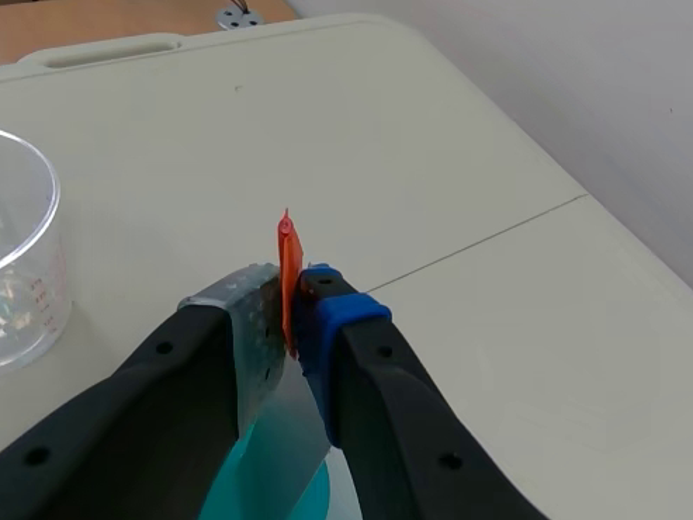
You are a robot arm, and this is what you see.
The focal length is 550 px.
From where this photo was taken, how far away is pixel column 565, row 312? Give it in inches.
13.8 inches

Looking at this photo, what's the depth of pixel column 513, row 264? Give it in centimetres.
36.7 centimetres

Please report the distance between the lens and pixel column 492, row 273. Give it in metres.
0.359 metres

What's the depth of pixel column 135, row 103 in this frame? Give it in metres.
0.389 metres

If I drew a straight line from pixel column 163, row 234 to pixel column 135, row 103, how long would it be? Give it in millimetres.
119 millimetres

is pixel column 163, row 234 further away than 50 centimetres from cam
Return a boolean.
false

